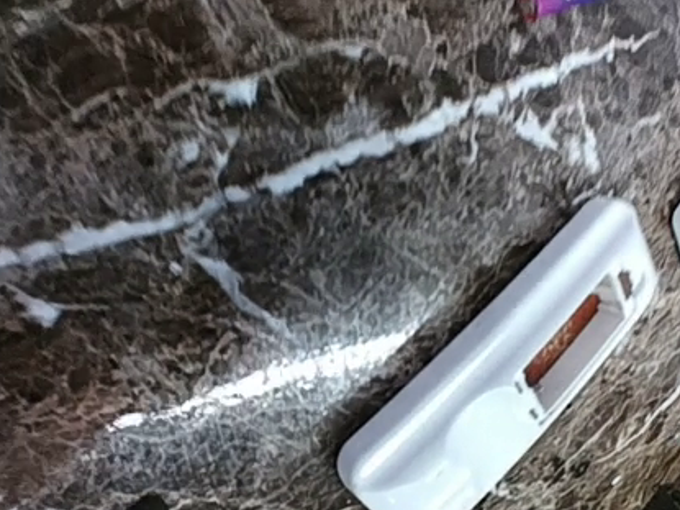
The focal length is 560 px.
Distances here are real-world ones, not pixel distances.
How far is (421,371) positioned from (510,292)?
0.04 m

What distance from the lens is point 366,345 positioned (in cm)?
15.8

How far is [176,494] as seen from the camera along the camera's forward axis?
5.54 inches

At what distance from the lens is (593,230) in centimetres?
17.0

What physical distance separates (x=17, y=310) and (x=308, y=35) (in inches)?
3.90

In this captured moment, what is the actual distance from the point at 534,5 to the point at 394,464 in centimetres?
14.3

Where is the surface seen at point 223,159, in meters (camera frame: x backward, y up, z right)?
(-0.134, 0.023, -0.028)

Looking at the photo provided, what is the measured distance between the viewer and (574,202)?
0.607ft

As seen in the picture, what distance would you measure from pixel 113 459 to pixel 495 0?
0.17 meters

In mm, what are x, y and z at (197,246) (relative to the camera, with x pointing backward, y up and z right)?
(-134, 2, -35)

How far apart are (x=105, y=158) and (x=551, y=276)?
13.0 cm

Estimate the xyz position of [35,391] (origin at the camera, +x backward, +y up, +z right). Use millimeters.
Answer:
(-122, -33, -75)

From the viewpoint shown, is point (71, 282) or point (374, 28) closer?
point (71, 282)

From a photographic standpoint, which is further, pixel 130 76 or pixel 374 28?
pixel 374 28

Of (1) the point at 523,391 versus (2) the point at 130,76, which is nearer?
(2) the point at 130,76

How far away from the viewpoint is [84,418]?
0.420 feet

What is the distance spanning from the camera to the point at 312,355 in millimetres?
152

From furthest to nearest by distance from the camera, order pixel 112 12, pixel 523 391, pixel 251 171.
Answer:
pixel 523 391 > pixel 251 171 > pixel 112 12

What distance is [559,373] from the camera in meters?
0.17

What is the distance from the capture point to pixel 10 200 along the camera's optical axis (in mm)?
114

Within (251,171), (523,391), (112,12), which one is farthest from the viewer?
(523,391)

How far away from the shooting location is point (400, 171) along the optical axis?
15.4 centimetres

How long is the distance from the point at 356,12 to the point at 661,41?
0.14 meters
